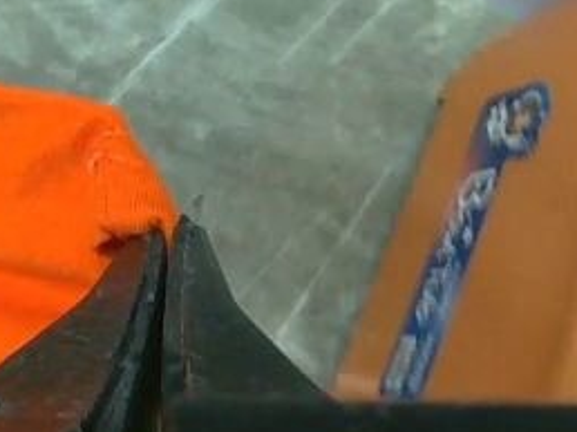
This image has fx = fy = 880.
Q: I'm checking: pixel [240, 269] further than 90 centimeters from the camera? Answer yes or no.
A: No
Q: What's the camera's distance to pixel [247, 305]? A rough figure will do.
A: 36 centimeters or so.
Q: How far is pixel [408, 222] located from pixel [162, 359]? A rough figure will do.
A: I'd say 27 centimeters.
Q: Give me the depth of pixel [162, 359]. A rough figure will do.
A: Maybe 10 centimeters.
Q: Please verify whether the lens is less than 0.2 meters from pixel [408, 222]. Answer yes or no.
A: No
